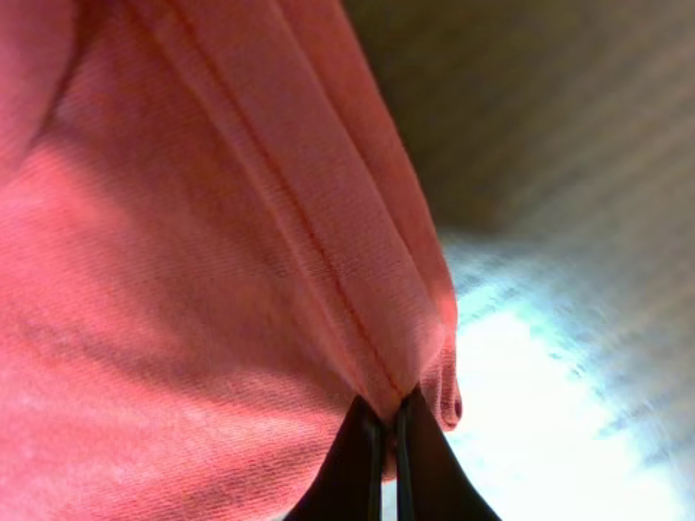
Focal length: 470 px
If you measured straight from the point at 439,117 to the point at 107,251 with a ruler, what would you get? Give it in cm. 6.3
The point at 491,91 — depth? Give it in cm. 7.2
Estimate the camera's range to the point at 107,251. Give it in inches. 3.5
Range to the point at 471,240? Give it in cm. 8.2
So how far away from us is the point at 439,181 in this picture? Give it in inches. 3.1
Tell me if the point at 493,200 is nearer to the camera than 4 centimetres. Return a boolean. False
